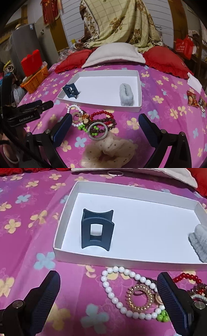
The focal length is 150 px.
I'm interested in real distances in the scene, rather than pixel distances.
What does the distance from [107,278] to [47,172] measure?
15.43 inches

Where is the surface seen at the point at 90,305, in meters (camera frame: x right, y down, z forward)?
(-0.018, 0.074, 0.206)

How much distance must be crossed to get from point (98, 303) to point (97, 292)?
16 millimetres

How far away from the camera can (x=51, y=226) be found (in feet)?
0.915

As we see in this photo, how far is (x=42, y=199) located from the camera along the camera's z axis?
1.097 ft

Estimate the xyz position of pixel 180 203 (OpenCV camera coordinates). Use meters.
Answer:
(0.209, -0.130, 0.370)

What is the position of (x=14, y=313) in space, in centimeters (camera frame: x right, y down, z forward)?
(-4.7, 3.4, 6.8)

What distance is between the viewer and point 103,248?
0.870 ft

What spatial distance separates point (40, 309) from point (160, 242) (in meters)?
0.262

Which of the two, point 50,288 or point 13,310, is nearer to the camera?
point 13,310

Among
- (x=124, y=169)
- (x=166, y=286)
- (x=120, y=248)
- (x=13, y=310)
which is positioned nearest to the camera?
(x=13, y=310)

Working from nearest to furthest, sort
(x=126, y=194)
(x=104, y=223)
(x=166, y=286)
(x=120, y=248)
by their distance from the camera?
(x=166, y=286) → (x=104, y=223) → (x=120, y=248) → (x=126, y=194)

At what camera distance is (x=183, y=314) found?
0.232 ft

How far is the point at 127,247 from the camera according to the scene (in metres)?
0.274

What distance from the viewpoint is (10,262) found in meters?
0.227

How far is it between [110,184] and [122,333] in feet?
1.038

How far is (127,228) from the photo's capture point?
0.996 feet

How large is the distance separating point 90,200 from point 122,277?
20.1 cm

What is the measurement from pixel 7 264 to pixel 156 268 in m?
0.250

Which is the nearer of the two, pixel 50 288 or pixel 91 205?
pixel 50 288

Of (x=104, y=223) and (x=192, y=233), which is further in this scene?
(x=192, y=233)

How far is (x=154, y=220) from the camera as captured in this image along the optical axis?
32.8 centimetres

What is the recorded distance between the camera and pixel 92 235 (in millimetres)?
261
